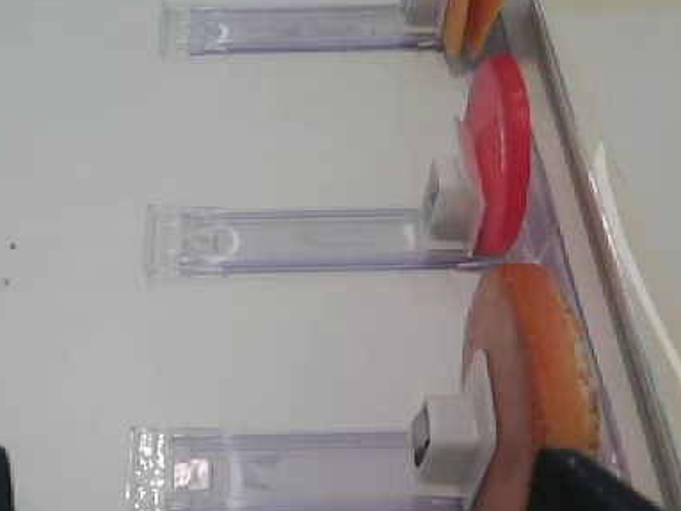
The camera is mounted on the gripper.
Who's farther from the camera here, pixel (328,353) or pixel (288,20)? pixel (288,20)
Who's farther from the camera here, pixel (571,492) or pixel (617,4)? pixel (617,4)
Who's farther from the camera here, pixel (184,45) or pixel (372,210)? pixel (184,45)
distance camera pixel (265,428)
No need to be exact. 34 cm
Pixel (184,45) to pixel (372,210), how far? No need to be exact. 15 cm
